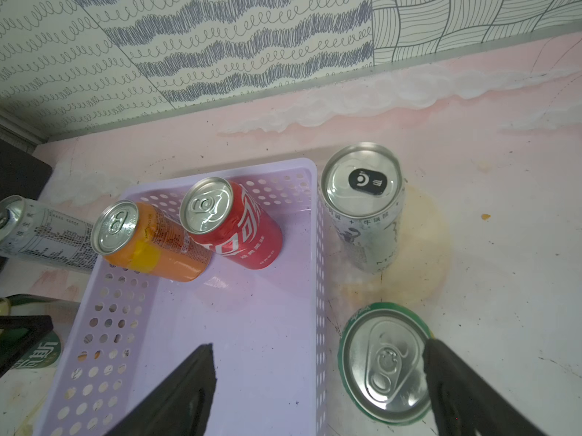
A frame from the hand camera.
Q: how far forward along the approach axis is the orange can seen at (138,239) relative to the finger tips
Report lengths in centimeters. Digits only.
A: 13.9
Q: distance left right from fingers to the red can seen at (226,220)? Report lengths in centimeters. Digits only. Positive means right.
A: -8.1
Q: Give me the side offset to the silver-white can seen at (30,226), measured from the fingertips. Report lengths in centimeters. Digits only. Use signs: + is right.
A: -28.5
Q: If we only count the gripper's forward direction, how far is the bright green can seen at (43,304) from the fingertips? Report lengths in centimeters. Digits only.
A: 12.9
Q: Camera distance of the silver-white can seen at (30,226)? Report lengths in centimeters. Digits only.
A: 24.3
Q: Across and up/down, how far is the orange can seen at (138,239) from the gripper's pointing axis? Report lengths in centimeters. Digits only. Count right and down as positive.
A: -17.5, 3.8
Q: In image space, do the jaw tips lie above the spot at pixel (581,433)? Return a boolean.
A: true
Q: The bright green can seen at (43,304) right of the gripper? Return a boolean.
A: false
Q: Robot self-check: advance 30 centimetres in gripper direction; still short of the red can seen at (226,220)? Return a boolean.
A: false
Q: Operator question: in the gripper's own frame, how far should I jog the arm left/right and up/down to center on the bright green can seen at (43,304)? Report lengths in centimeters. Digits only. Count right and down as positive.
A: -29.3, 10.8
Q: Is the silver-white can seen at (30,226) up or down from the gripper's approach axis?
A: down
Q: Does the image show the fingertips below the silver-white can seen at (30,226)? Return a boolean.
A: true
